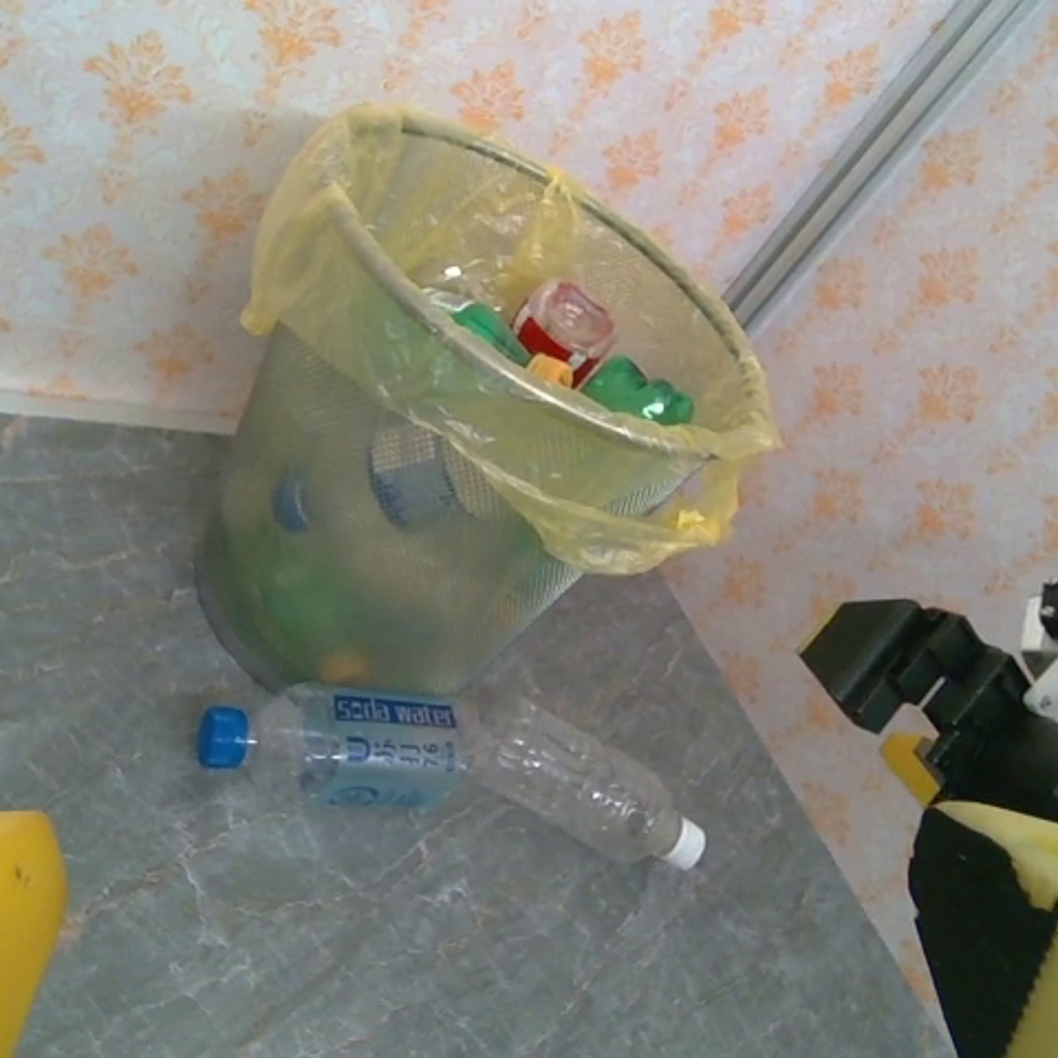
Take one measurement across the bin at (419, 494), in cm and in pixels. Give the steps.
True span ≈ 25.3 cm
Edge pixels: (257, 383), (736, 470)
Span in the image = sqrt((736 - 257)^2 + (470 - 383)^2) = 487 px
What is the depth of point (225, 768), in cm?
45.9
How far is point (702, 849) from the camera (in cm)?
62.1
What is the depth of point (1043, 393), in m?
0.64
